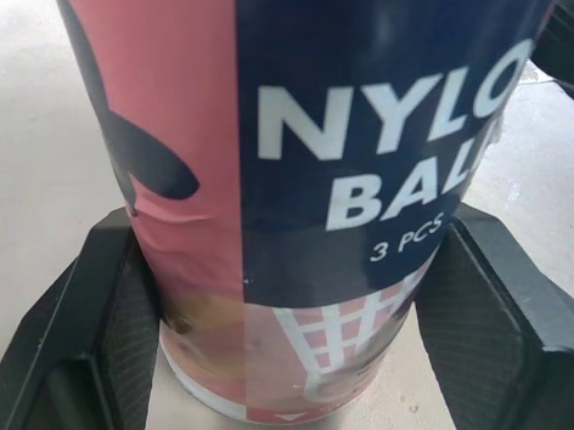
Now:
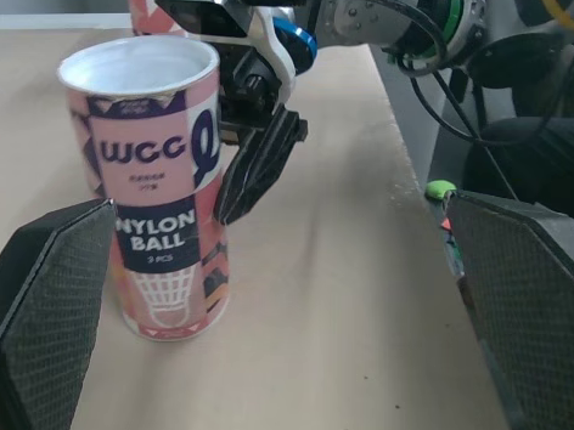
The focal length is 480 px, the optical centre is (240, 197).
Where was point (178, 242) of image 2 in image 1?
moved
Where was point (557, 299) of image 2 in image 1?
on the gripper
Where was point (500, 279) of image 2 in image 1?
on the gripper
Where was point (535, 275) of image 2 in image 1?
on the gripper
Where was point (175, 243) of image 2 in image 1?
moved
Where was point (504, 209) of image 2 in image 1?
on the gripper
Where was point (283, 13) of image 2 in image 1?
out of view
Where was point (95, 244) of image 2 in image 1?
on the gripper
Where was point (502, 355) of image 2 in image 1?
on the gripper
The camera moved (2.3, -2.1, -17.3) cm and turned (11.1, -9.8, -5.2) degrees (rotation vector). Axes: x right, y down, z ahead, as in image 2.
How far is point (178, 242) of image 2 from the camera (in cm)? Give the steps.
In image 1: it moved, so can't triangulate
Depth by eye ≈ 22.7 cm
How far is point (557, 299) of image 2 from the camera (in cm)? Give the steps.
In image 1: it moves with the camera, so can't triangulate
Depth by eye ≈ 6.6 cm
